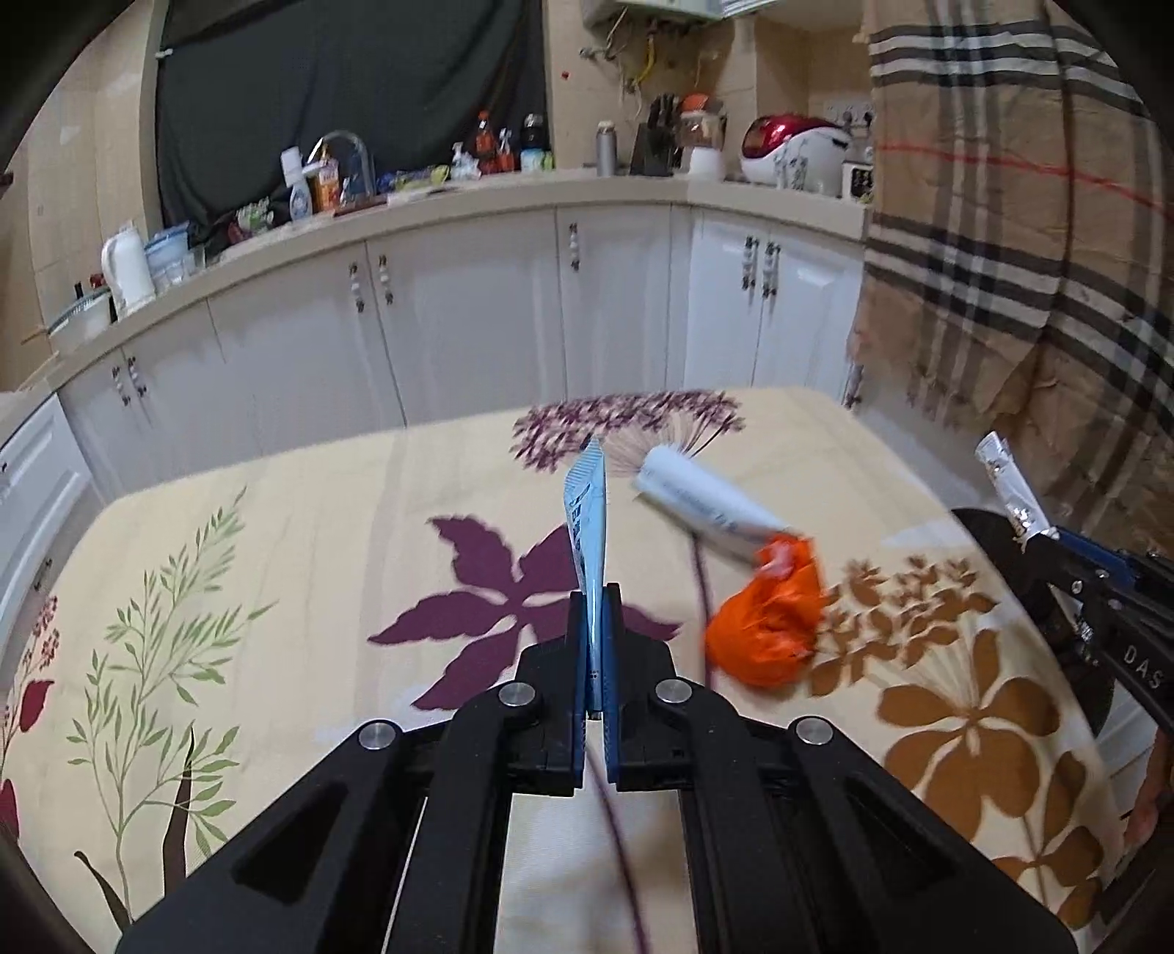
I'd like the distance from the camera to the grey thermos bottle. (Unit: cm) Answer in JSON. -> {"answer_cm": 119.1}
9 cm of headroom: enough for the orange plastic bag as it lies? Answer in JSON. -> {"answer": true}
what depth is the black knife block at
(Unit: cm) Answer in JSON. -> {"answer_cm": 110.8}
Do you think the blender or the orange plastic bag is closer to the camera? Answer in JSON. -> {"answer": "orange plastic bag"}
